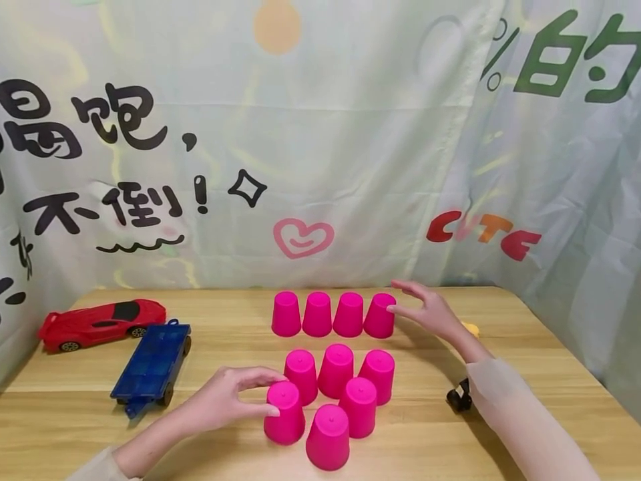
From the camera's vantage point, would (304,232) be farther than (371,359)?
Yes

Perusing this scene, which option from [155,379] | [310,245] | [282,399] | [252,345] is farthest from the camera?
[310,245]

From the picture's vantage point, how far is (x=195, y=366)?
538mm

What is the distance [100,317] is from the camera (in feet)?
1.845

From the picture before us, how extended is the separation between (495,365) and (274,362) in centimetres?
34.6

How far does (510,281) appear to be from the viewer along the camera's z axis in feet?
2.415

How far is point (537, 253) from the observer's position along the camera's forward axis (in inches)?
26.21

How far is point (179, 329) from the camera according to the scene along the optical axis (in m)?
0.563

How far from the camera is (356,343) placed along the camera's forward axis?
609 millimetres

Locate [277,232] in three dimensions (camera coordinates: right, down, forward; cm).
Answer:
(-8.7, -1.7, 62.5)

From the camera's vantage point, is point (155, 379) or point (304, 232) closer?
point (155, 379)

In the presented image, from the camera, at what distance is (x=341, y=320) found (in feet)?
2.005

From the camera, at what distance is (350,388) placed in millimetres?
433

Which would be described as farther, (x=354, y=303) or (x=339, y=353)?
(x=354, y=303)

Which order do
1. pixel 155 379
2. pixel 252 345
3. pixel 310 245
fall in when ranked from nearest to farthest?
pixel 155 379 < pixel 252 345 < pixel 310 245

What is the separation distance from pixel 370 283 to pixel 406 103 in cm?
44.0

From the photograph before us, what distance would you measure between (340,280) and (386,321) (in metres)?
0.163

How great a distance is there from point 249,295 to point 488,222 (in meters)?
0.552

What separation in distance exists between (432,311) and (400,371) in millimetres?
133

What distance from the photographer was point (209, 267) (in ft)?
2.204

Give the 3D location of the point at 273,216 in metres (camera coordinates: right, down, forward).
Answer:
(-0.092, -0.051, 0.604)

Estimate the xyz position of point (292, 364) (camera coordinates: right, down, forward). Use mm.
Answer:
(-42, 203, 462)

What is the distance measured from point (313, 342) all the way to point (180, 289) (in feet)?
1.130
